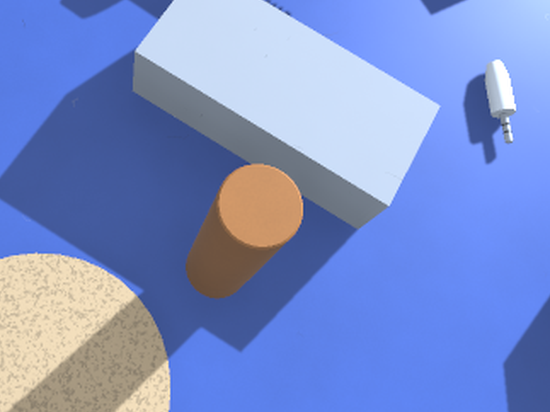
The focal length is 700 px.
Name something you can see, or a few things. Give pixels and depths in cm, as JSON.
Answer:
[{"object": "block", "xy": [283, 96], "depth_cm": 26.3}, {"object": "coaster", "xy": [28, 402], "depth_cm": 24.4}, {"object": "cylinder", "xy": [244, 228], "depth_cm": 19.0}, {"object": "plug", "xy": [499, 96], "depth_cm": 31.4}]

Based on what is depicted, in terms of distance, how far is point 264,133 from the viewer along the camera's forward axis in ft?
0.85

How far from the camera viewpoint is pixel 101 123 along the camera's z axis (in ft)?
0.92

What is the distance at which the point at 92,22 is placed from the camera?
11.50 inches

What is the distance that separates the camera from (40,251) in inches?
10.32

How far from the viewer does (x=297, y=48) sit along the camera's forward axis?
270mm

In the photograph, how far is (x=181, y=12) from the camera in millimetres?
263
